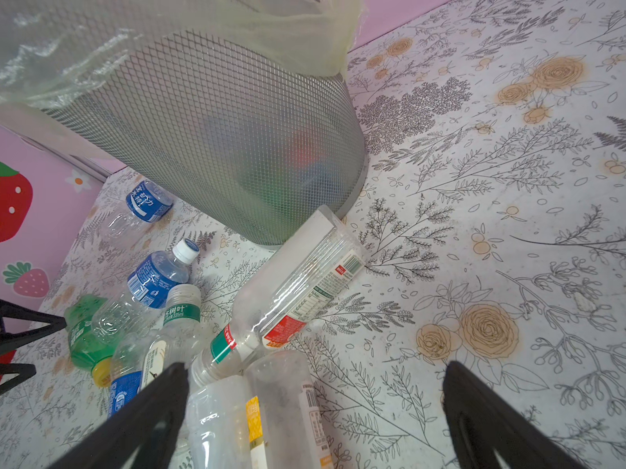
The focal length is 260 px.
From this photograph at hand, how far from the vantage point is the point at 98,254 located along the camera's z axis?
590 millimetres

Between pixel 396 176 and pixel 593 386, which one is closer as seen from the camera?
pixel 593 386

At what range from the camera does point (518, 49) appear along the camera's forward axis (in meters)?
0.307

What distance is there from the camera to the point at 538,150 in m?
0.246

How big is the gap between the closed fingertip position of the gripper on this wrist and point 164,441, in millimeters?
49

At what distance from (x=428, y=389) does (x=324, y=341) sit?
0.321ft

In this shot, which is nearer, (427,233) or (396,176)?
(427,233)

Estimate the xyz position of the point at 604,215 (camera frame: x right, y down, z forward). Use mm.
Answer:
(228, -14, 203)

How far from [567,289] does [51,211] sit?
1031 millimetres

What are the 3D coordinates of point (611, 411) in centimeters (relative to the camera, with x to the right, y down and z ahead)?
(18.2, 10.1, 16.1)

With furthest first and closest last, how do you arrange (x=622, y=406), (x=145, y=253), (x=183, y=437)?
(x=145, y=253) → (x=183, y=437) → (x=622, y=406)

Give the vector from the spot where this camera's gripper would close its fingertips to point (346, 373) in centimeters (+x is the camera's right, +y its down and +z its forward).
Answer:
(3.1, 7.0, 14.7)

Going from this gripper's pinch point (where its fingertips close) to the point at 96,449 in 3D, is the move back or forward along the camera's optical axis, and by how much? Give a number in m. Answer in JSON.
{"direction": "back", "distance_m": 0.035}

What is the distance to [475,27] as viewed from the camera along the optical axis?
0.356 meters

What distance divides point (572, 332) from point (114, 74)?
0.326 metres

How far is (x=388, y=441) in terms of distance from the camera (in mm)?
206

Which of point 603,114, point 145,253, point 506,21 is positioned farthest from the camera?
point 145,253

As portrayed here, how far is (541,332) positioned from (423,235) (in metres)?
0.113

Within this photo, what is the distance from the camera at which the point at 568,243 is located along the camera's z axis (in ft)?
0.674

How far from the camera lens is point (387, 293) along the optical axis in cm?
25.5

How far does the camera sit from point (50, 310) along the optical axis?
22.75 inches

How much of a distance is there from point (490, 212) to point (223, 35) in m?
0.251

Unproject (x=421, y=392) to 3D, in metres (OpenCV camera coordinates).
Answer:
(0.086, 0.117, 0.209)

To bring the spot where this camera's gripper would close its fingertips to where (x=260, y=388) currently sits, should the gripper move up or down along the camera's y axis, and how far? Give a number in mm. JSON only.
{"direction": "down", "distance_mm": 70}

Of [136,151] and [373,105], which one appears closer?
[136,151]

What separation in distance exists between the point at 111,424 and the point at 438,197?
0.287 meters

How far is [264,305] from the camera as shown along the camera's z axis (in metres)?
0.243
